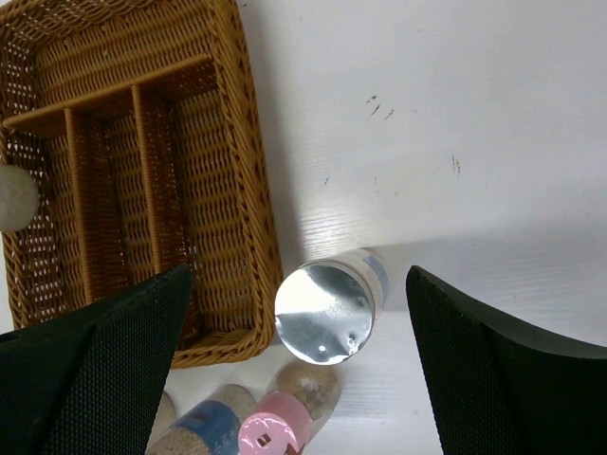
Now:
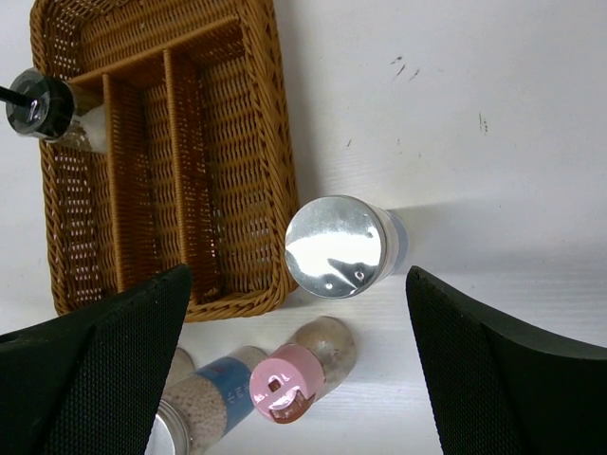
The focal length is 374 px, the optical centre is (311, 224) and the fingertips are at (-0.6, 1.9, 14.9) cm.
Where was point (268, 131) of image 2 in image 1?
[246, 173]
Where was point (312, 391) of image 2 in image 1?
[302, 443]
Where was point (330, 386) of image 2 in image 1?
[317, 424]
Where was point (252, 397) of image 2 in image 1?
[239, 444]
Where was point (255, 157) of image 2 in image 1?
[231, 194]
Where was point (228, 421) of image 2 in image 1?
out of view
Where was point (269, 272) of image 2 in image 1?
[250, 311]
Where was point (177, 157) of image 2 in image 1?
[150, 193]
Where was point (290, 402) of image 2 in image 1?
out of view
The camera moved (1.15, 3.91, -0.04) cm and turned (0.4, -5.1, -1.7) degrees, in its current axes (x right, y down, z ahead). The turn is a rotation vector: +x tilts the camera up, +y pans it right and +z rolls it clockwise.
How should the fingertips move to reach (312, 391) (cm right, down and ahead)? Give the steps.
Same point in image 1: (302, 443)
Lens distortion: small
Without the rotation = (302, 443) rotated by (-0.4, 5.1, 1.7) degrees = (329, 447)
Shift in y = 447 - 391 = 56 px
Pixels from centre = 447 - 224 = 223 px
Depth = (focal length * move down - pixels from centre * move ahead) / shift = (374 * 3.91 - 223 * (-0.04)) / 56 = (1462.34 - (-8.92)) / 56 = 1471.26 / 56 = 26.3 cm
Right of the camera = (x - centre x) * depth / focal length = (312 - 311) * 26.3 / 374 = 0.1 cm
Down from the camera = (y - centre y) * depth / focal length = (391 - 224) * 26.3 / 374 = 11.7 cm
Offset = (right, down, depth) - fingertips = (0.1, 11.7, 26.3) - (-0.6, 1.9, 14.9) = (0.7, 9.8, 11.4) cm
Is that point where the fingertips would close? no
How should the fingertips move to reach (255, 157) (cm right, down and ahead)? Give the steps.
Same point in image 1: (231, 194)
Lens distortion: small
Without the rotation = (231, 194) rotated by (-0.4, 5.1, 1.7) degrees = (266, 195)
Shift in y = 195 - 157 = 38 px
Pixels from centre = 195 - 224 = -29 px
Depth = (focal length * move down - pixels from centre * move ahead) / shift = (374 * 3.91 - (-29) * (-0.04)) / 38 = (1462.34 - 1.16) / 38 = 1461.18 / 38 = 38.5 cm
Right of the camera = (x - centre x) * depth / focal length = (255 - 311) * 38.5 / 374 = -5.8 cm
Down from the camera = (y - centre y) * depth / focal length = (157 - 224) * 38.5 / 374 = -6.9 cm
Offset = (right, down, depth) - fingertips = (-5.8, -6.9, 38.5) - (-0.6, 1.9, 14.9) = (-5.2, -8.8, 23.6) cm
Is that point where the fingertips would close? no
